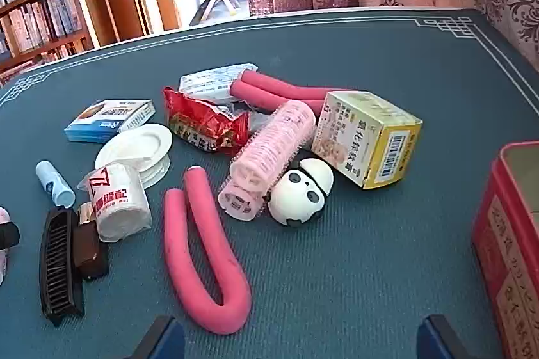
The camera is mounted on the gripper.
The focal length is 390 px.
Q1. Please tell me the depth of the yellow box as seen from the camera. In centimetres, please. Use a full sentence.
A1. The yellow box appears at a camera distance of 22.7 cm.

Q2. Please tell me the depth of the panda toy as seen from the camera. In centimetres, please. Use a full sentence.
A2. The panda toy appears at a camera distance of 23.0 cm.

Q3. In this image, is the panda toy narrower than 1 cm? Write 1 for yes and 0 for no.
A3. 0

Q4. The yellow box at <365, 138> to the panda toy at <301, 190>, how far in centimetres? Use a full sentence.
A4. The distance of the yellow box at <365, 138> from the panda toy at <301, 190> is about 4.9 cm.

